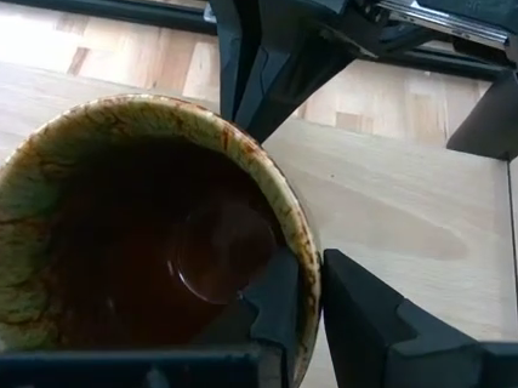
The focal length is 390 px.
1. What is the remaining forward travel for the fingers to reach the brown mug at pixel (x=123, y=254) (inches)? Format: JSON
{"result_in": 1.6}
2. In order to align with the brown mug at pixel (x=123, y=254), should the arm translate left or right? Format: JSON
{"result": "left"}
